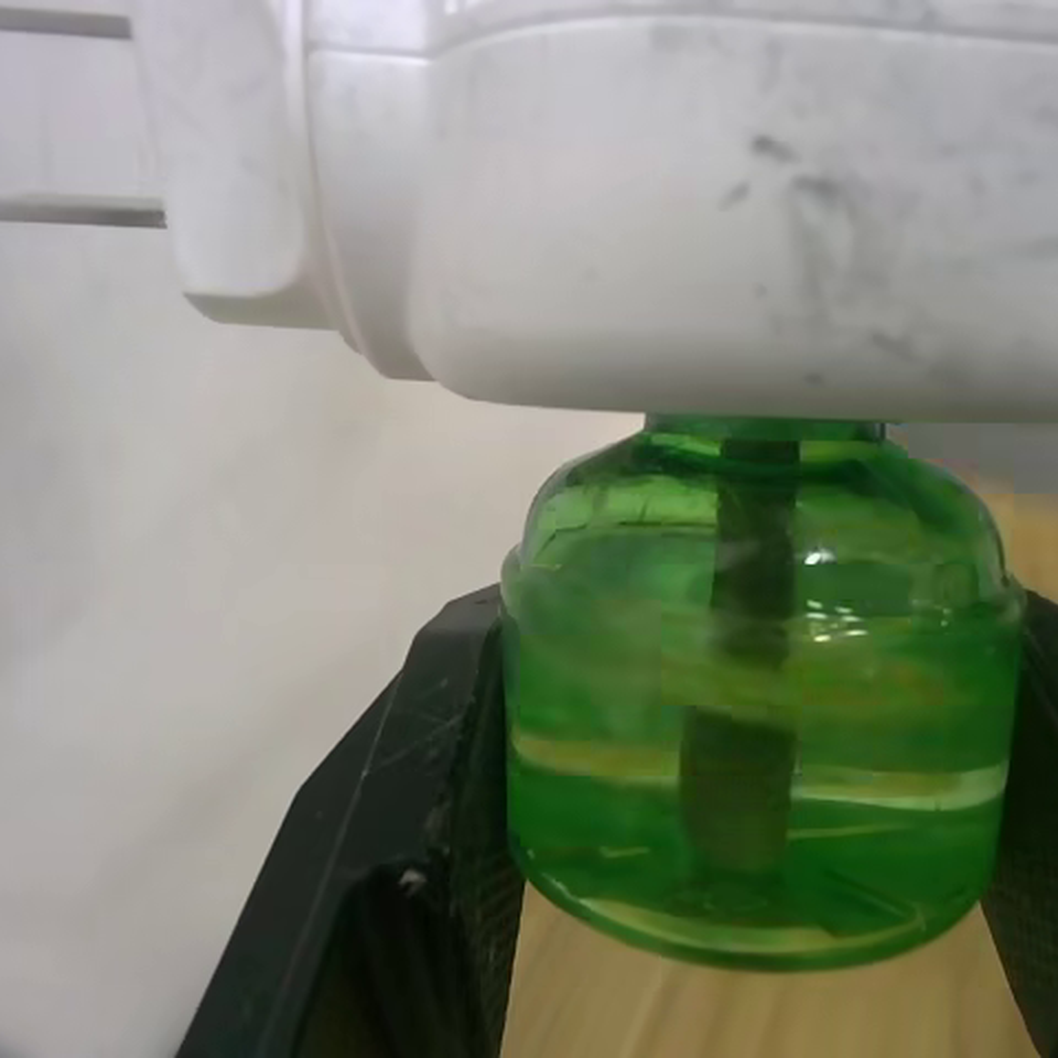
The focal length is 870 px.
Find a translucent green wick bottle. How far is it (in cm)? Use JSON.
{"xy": [761, 629], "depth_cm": 6.3}
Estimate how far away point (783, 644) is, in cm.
6.3
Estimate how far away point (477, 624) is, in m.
0.076
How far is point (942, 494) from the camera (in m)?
0.069
